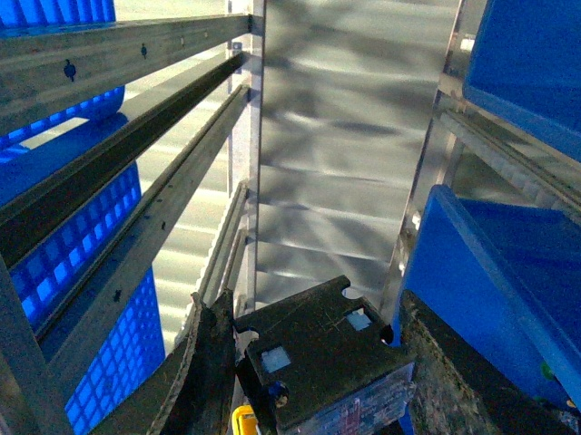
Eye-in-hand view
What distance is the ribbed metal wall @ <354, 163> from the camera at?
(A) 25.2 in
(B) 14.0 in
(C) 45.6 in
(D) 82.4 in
C
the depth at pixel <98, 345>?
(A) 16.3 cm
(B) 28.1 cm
B
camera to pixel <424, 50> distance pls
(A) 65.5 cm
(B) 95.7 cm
B
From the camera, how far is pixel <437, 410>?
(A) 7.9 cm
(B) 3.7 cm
A
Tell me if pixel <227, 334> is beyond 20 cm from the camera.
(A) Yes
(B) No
B
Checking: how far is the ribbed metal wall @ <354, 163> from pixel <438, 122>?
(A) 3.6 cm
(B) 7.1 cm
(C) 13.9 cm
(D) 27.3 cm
D
